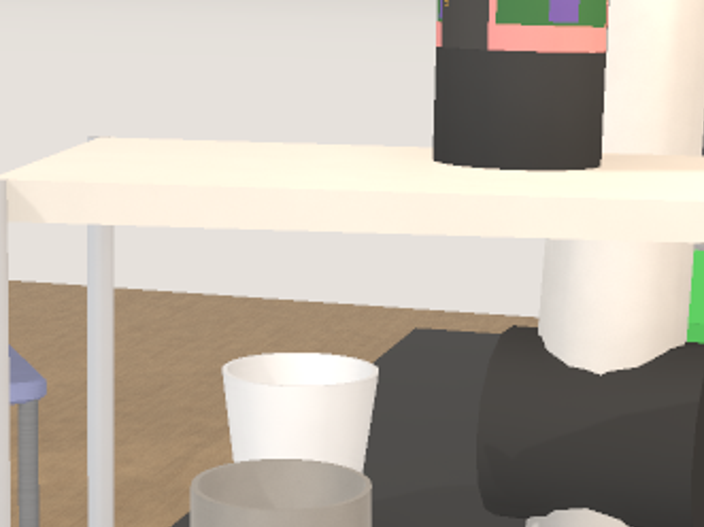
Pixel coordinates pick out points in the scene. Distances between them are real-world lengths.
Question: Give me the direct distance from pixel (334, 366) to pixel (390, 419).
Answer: 26.6cm

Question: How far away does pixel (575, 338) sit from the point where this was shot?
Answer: 71.7cm

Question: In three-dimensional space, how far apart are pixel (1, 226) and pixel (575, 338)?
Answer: 31.8cm

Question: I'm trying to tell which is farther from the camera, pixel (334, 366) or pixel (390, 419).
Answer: pixel (390, 419)

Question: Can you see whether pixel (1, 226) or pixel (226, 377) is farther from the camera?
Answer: pixel (226, 377)

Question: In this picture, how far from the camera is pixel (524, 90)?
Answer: 53.9cm

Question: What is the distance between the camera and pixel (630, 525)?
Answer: 71.7cm

